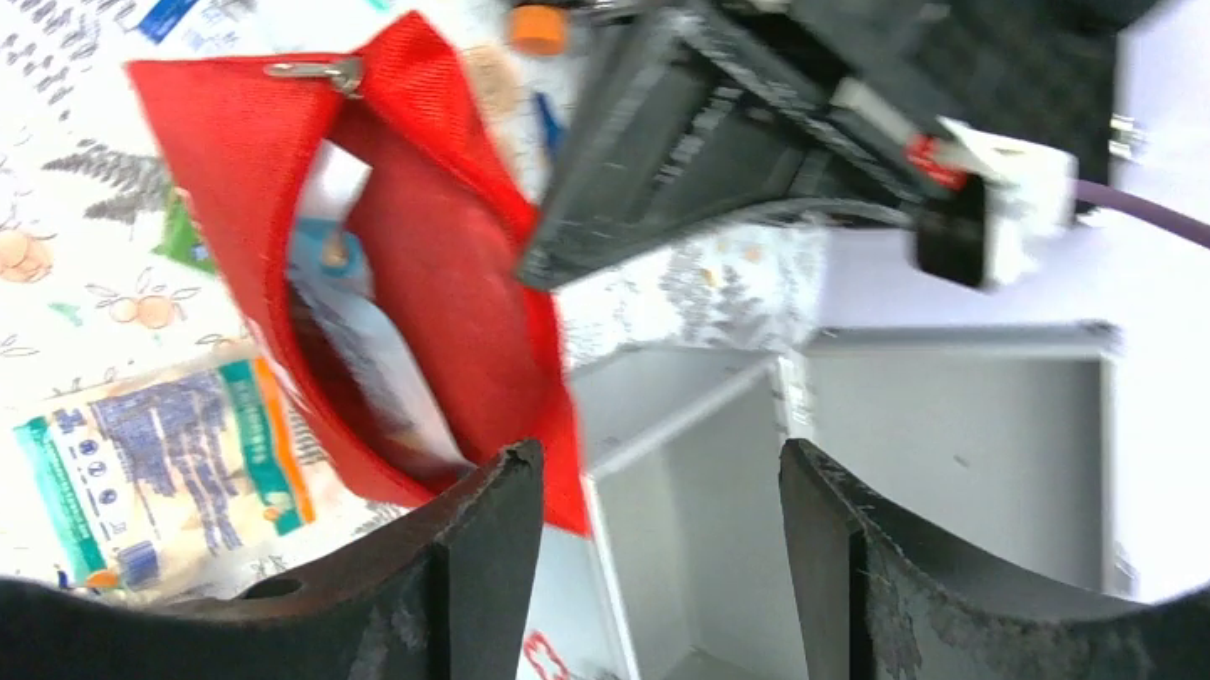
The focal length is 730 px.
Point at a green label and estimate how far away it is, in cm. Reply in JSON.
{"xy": [32, 435], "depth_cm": 26.0}
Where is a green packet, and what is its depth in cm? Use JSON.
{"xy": [180, 249], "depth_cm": 29.0}
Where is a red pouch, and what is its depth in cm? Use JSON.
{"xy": [240, 120], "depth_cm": 20.4}
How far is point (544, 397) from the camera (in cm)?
23.0
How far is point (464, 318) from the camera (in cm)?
22.3
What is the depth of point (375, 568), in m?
0.083
